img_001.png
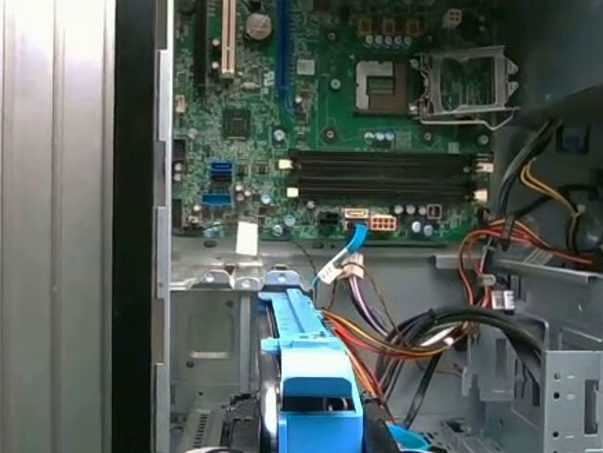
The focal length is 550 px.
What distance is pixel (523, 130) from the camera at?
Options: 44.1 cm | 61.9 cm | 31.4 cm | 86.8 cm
44.1 cm

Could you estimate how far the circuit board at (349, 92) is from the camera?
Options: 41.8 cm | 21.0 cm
41.8 cm

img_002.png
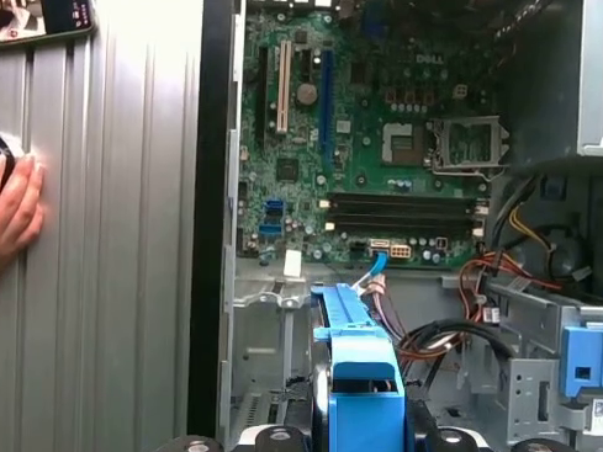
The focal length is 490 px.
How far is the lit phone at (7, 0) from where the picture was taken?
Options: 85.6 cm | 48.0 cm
48.0 cm

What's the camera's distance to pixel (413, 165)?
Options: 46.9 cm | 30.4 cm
46.9 cm

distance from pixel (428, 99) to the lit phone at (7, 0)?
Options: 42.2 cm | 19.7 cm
42.2 cm

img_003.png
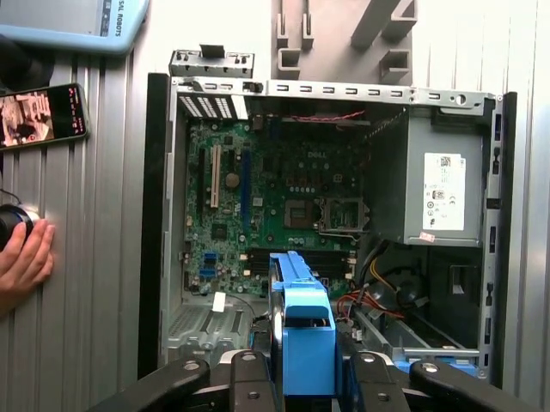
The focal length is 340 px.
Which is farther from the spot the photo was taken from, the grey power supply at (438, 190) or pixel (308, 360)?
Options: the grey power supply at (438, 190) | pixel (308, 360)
the grey power supply at (438, 190)

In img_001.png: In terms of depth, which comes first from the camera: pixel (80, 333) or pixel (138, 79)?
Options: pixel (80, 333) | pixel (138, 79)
pixel (138, 79)

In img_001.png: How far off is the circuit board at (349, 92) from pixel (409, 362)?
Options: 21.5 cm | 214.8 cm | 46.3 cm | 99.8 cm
21.5 cm

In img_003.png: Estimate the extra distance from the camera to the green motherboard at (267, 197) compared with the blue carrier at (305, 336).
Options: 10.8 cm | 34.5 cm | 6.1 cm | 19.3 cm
34.5 cm

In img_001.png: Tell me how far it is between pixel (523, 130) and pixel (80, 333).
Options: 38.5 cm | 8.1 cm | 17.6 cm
38.5 cm

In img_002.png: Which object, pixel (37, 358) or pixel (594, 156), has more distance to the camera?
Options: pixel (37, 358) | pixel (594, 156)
pixel (37, 358)

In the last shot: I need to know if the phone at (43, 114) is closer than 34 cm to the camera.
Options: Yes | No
No

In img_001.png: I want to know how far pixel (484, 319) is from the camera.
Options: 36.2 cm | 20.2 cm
36.2 cm

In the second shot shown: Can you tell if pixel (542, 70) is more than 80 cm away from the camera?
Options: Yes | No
No

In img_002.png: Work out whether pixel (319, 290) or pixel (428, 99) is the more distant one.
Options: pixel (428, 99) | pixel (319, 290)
pixel (428, 99)

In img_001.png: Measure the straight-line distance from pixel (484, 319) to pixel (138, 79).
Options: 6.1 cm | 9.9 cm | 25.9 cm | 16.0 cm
25.9 cm

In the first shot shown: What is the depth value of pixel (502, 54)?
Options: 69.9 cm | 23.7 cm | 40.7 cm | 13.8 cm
40.7 cm

